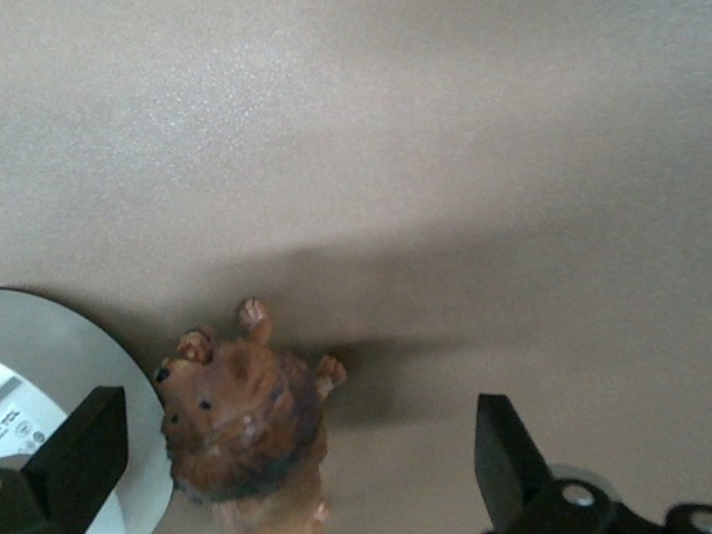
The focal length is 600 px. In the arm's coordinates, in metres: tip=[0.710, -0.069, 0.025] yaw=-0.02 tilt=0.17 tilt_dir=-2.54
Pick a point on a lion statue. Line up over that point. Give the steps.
Lion statue: at (246, 425)
Spot straight below the gripper: (301, 427)
Offset right in the image ≈ -0.003 m
Offset up in the image ≈ 0.022 m
Image right, in the arm's axes = (cos(yaw), sin(yaw)) = (cos(-0.02), sin(-0.02)) = (1.000, -0.020)
Image up, in the arm's axes = (-sin(yaw), cos(yaw)) = (0.020, 1.000)
Move = offset right × image right + offset up × image up = -0.003 × (1.000, -0.020) + 0.022 × (0.020, 1.000) = (-0.003, 0.022) m
Goal = tip + move = (0.710, -0.069) + (-0.003, 0.022) = (0.707, -0.047) m
Length of the move = √((-0.003)² + 0.022²) = 0.022 m
Already lined up (within 0.02 m)? 0.022 ≥ 0.02, so no
